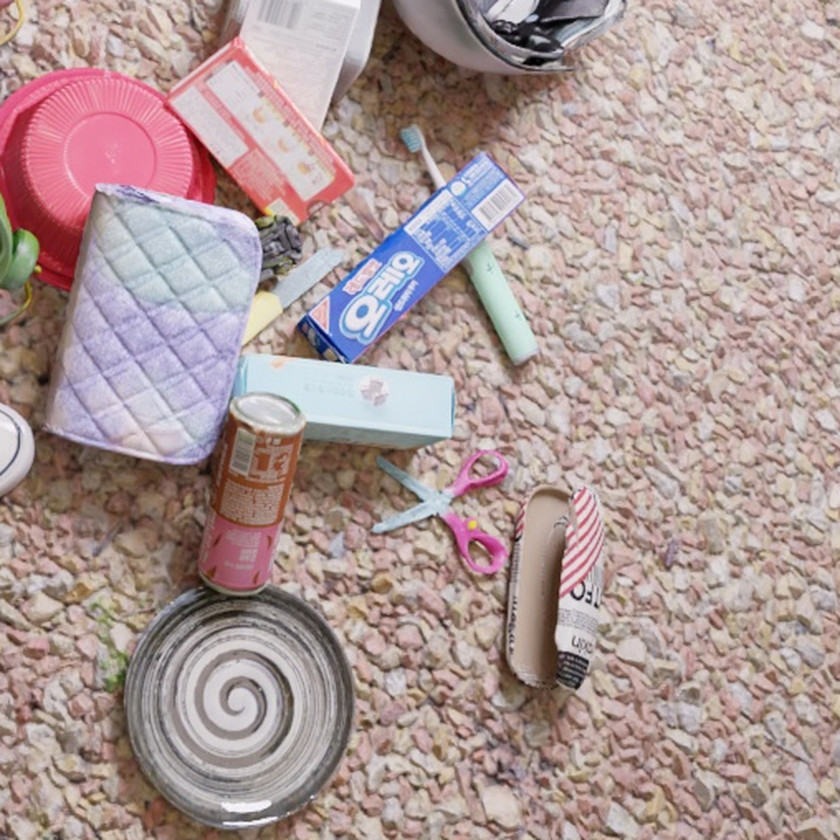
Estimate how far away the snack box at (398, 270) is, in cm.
122.9
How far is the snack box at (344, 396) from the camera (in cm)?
118.9
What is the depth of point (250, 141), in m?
1.197
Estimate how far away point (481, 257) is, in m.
1.269
